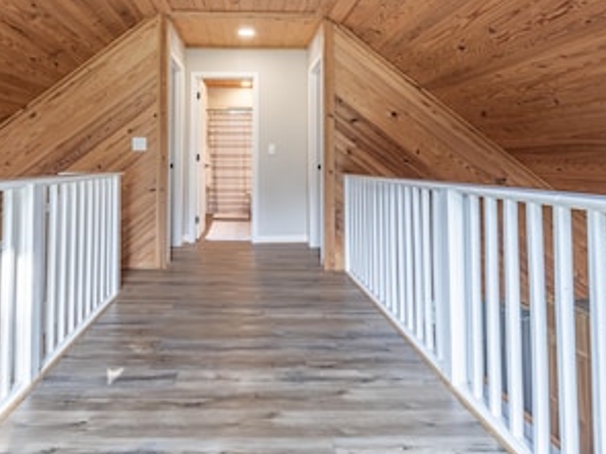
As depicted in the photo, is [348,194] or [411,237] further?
[348,194]

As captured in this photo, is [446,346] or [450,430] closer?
[450,430]

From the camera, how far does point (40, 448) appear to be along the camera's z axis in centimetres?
147

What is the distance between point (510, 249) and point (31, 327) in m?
1.71

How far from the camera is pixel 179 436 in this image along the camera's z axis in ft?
5.33

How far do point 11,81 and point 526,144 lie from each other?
3.76m

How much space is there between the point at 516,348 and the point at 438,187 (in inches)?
27.5

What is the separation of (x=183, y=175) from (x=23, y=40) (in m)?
2.48

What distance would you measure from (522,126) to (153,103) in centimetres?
273

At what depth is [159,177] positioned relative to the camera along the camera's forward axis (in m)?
4.16

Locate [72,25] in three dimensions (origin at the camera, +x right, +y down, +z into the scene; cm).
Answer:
(-161, -141, 334)

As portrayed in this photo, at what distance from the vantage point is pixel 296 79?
5719 millimetres

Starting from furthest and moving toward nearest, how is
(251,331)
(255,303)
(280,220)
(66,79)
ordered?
(280,220)
(66,79)
(255,303)
(251,331)

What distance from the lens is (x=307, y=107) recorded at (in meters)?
5.74

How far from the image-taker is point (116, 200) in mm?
3310

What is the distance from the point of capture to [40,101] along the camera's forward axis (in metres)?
4.02

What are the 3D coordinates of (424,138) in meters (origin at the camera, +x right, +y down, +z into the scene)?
(0.92, -0.73, 4.50)

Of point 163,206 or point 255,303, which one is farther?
point 163,206

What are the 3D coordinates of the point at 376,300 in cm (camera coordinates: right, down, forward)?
(41, 45, 334)

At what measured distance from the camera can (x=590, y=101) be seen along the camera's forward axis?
3.12 metres

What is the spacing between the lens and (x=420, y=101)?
4491mm

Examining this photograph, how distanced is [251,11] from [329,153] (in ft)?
4.29

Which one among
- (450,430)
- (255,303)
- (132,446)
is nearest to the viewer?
(132,446)
